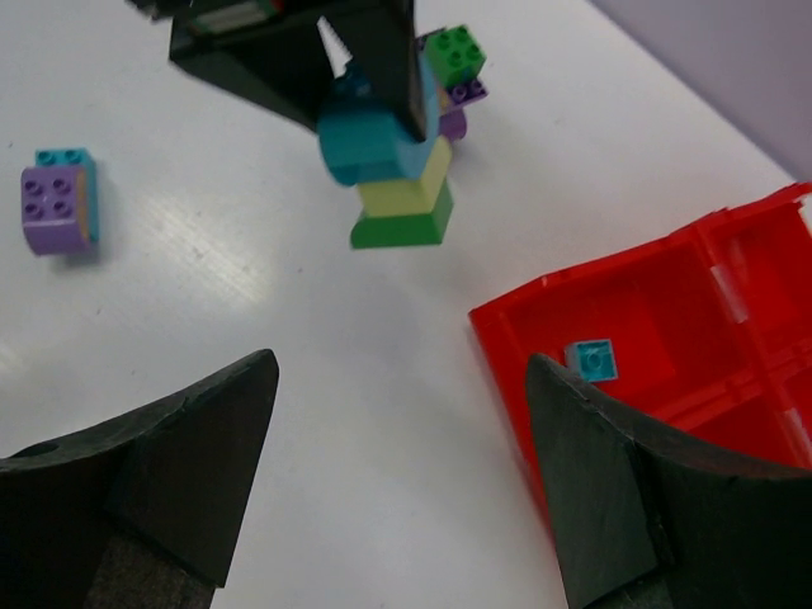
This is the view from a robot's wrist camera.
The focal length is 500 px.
Suppose a leash fixed at the camera lets a toy go as far as the green lego at x=454, y=56 at most. Could the toy get to the yellow-green brick at x=396, y=197? yes
If the camera's view of one object were obstructed by the other after lining them up, which would be getting obstructed, the green lego at x=454, y=56 or the teal lego at x=364, y=145? the green lego
